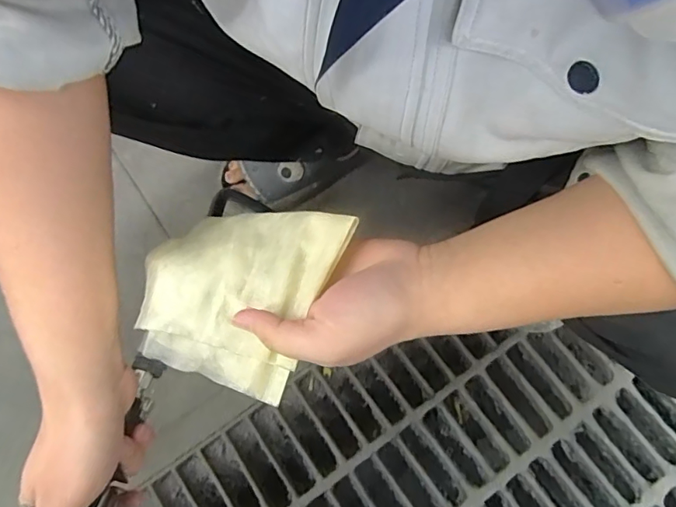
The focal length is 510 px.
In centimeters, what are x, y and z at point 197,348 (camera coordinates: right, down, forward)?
(-9.2, 6.2, 33.5)

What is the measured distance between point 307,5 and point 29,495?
0.34 metres

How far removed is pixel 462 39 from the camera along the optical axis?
0.724 feet

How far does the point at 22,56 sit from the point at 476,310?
0.963ft

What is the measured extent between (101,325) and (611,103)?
32.6 cm

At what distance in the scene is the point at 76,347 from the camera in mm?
330

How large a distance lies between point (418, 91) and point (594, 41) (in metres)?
0.08

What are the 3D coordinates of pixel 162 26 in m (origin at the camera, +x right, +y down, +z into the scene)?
(-0.133, -0.171, 0.387)

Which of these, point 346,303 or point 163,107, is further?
point 163,107

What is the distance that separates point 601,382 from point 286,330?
0.55 m

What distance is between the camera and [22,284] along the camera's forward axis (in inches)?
12.55

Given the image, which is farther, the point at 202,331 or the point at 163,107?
the point at 163,107

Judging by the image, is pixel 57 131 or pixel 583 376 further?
pixel 583 376

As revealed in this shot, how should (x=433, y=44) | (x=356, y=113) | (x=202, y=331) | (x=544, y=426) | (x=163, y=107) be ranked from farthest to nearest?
1. (x=544, y=426)
2. (x=163, y=107)
3. (x=202, y=331)
4. (x=356, y=113)
5. (x=433, y=44)

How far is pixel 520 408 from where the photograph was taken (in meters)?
0.69

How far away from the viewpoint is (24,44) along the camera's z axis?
0.28m

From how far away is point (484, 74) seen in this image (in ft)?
0.80

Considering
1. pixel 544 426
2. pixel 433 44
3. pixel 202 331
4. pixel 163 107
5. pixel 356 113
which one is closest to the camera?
pixel 433 44

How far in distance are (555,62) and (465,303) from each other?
0.14 meters

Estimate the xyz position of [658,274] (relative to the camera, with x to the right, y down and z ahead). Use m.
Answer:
(0.180, 0.012, 0.288)

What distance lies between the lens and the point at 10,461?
2.216 ft

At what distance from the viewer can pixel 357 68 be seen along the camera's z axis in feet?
0.80

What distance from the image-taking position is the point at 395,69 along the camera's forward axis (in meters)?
0.24
